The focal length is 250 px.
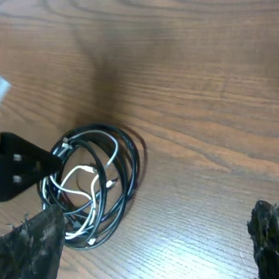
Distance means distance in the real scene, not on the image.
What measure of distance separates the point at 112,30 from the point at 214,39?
0.580 feet

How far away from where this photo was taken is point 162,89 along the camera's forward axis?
341 millimetres

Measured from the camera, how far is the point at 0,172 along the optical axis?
0.25 metres

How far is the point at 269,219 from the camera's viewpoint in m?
0.08

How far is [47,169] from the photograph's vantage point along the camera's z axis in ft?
1.00

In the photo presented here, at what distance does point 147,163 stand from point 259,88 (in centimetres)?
16.2

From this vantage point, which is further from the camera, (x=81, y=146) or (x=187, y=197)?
(x=81, y=146)

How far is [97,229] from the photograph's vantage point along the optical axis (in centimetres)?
33.9

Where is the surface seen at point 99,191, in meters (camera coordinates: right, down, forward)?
(-0.053, 0.069, 0.338)

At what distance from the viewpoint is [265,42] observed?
285 millimetres

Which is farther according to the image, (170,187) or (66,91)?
(66,91)

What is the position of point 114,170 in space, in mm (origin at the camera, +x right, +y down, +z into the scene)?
(-34, 42, 350)

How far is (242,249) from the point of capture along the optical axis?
0.25 m

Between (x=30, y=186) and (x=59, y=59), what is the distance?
269 millimetres

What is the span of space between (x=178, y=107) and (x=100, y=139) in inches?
4.90

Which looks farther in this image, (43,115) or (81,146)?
(43,115)

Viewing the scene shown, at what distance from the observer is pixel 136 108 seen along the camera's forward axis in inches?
13.94
